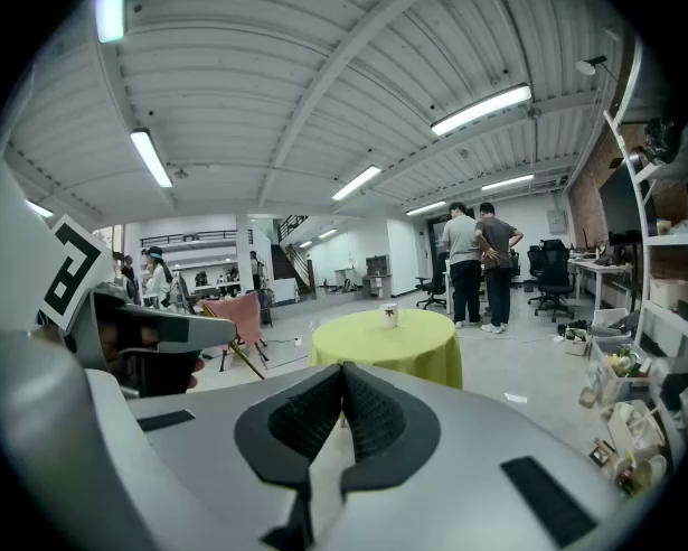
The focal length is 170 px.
Relative to the camera, is the table at (395, 344) farther off than the cup at (389, 315)? Answer in JSON.
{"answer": false}
Relative to the camera, is the spot at pixel (369, 143) farther off than the spot at pixel (291, 291)? Answer in JSON.
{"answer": false}
Relative to the camera, is the spot at pixel (213, 150) farther off than the spot at pixel (302, 319)? Answer in JSON.
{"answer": false}
Relative to the camera, is the spot at pixel (459, 168) farther off than the spot at pixel (401, 286)? Answer in JSON.
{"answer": false}
depth from camera for the spot at pixel (430, 131)
[centimeters] No need to be exact. Answer in JSON.
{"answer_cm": 219}
